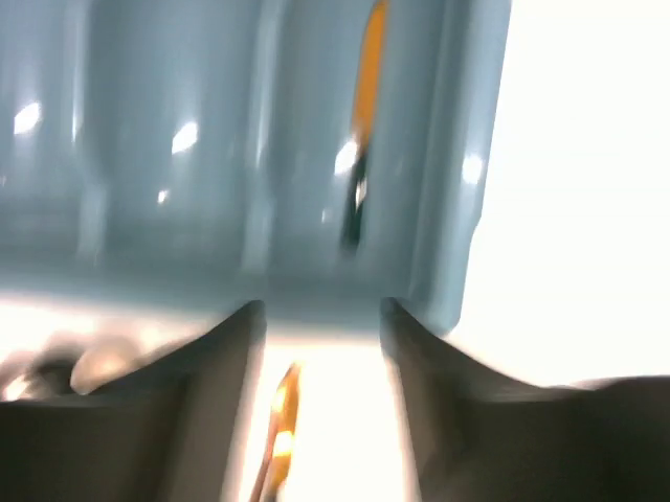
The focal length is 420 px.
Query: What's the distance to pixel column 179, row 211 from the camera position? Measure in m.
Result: Depth: 0.329 metres.
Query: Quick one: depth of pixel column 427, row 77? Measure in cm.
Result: Somewhere near 28.7 centimetres.
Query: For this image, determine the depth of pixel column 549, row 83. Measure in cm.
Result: 31.1 centimetres from the camera.
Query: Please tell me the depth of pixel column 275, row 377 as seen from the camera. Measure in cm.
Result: About 35.1 centimetres.
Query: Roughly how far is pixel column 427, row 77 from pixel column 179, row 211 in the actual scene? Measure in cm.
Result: They're about 21.3 centimetres apart.
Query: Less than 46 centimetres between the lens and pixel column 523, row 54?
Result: Yes
